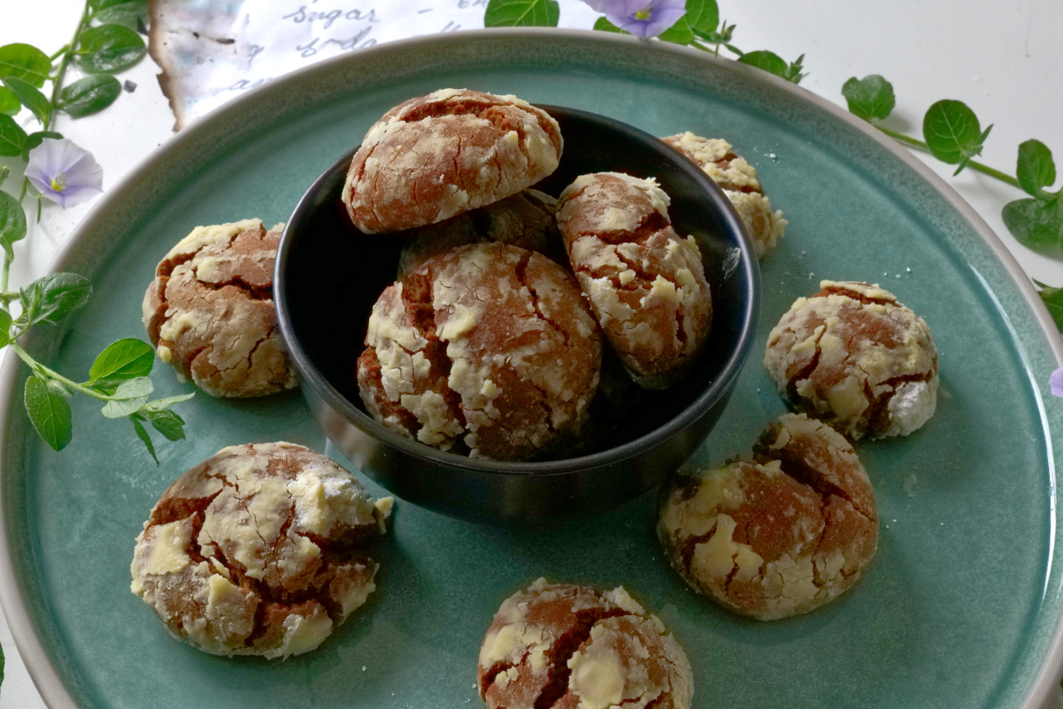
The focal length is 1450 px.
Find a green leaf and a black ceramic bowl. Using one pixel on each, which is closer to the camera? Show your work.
Green leaf: pixel (48, 412), depth ≈ 34.0 cm
Black ceramic bowl: pixel (516, 489), depth ≈ 30.8 cm
Compare the depths: 30.8 < 34.0
Answer: black ceramic bowl
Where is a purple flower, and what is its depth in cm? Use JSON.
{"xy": [64, 172], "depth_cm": 41.2}
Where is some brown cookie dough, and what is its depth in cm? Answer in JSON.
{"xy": [258, 551], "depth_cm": 32.1}
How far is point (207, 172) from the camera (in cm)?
40.7
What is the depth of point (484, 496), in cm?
31.3
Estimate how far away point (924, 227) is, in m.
0.396
